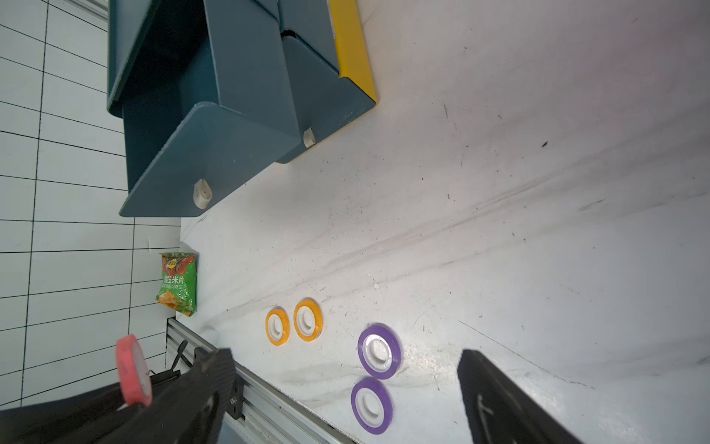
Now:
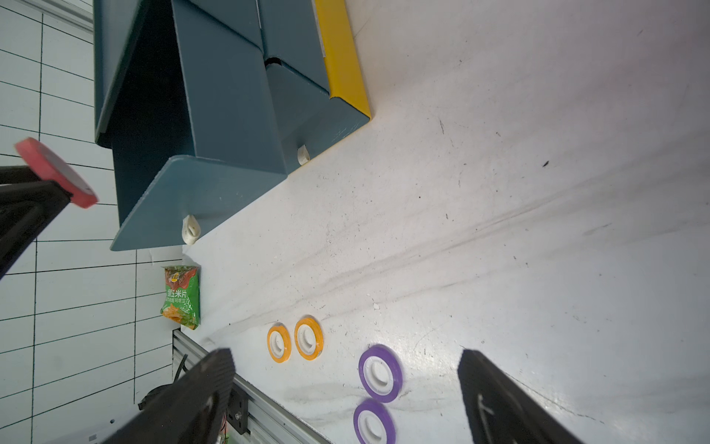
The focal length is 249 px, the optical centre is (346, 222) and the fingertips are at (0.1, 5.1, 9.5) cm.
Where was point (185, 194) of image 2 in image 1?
[202, 152]
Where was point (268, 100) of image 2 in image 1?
[284, 68]
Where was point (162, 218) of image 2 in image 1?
[174, 182]
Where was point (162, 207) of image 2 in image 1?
[177, 168]
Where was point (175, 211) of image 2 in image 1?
[188, 174]
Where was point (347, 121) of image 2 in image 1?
[354, 104]
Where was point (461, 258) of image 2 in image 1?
[461, 236]
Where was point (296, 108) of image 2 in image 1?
[306, 87]
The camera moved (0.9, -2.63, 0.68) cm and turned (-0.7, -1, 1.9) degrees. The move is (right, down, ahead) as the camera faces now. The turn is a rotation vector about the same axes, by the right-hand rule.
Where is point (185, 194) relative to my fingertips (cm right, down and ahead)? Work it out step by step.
Match in image 1: (202, 152)
Lens distortion: small
With the camera's turn undone = (202, 152) rotated by (0.7, 1, -1.9) degrees = (205, 154)
Disparity in y = 154 - 194 = -40 px
Pixels from centre = 154 - 222 = -68 px
Depth = (focal length * move down - pixels from centre * move ahead) / disparity = (249 * (-2.63) - (-68) * 0.68) / (-40) = (-654.87 - (-46.24)) / (-40) = -608.63 / (-40) = 15.2 cm
Right of the camera = (x - centre x) * depth / focal length = (185 - 346) * 15.2 / 249 = -9.8 cm
Down from the camera = (y - centre y) * depth / focal length = (194 - 222) * 15.2 / 249 = -1.7 cm
From the fingertips = (right, down, depth) - fingertips = (-9.8, -1.7, 15.2) - (0.1, 5.1, 9.5) = (-9.9, -6.8, 5.7) cm
If I closed now, would that point be between the fingertips? no
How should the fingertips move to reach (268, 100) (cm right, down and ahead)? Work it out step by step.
Match in image 1: (284, 68)
Lens distortion: small
With the camera's turn undone = (284, 68) rotated by (0.7, 1, -1.9) degrees = (283, 67)
Disparity in y = 67 - 100 = -33 px
Pixels from centre = 67 - 222 = -155 px
Depth = (focal length * move down - pixels from centre * move ahead) / disparity = (249 * (-2.63) - (-155) * 0.68) / (-33) = (-654.87 - (-105.4)) / (-33) = -549.47 / (-33) = 16.7 cm
Right of the camera: about -5.3 cm
Down from the camera: about -7.6 cm
From the fingertips = (right, down, depth) - fingertips = (-5.3, -7.6, 16.7) - (0.1, 5.1, 9.5) = (-5.4, -12.7, 7.2) cm
If I closed now, would that point be between the fingertips? no
